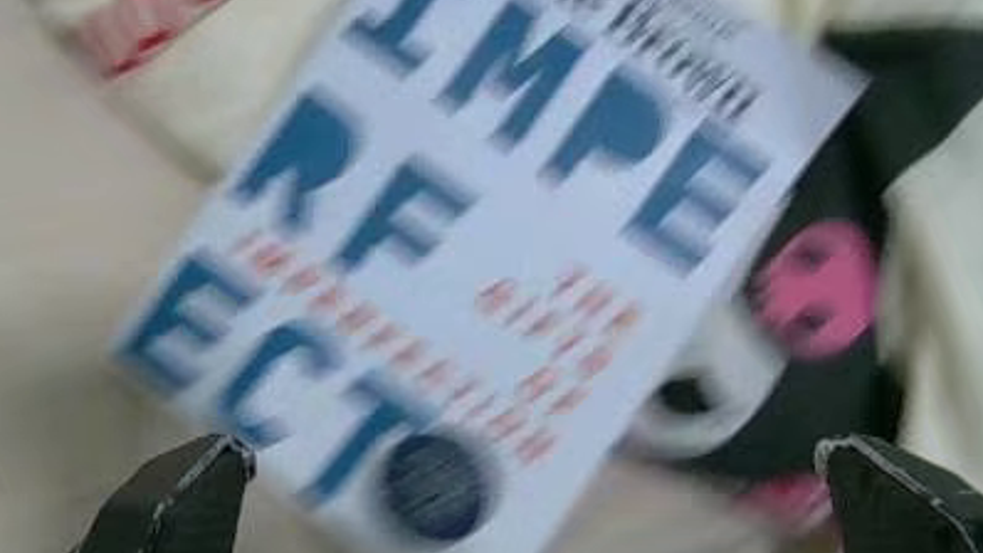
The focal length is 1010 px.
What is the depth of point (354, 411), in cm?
29.6
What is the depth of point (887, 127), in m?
0.30
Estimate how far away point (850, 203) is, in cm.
30.8
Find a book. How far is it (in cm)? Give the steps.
Position in the image: (492, 213)
Edge pixels: (289, 90), (675, 357)
Span in pixels = sqrt((675 - 289)^2 + (357 - 90)^2) = 469 px
Actual span ≈ 14.1 cm
Depth = focal length * actual span / span in pixels = 1010 * 14.1 / 469 = 30.4 cm
